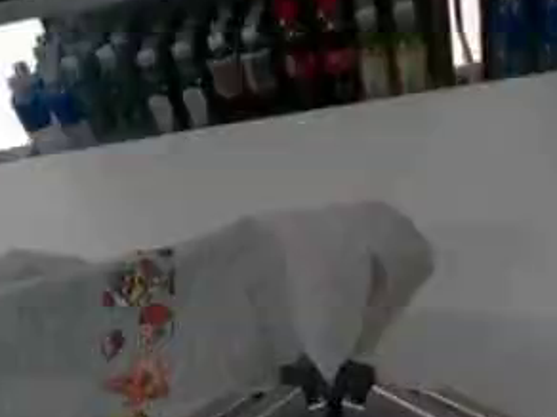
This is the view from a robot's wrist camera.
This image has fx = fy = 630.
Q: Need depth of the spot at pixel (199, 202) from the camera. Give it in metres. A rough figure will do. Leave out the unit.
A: 0.39
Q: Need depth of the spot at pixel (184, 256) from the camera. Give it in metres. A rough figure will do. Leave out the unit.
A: 0.29
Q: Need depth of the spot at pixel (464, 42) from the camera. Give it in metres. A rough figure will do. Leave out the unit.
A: 1.05
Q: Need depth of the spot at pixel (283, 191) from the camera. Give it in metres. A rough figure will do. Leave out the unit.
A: 0.38
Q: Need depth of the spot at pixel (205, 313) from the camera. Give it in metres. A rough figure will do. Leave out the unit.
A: 0.28
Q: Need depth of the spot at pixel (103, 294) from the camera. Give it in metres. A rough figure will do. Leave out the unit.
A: 0.30
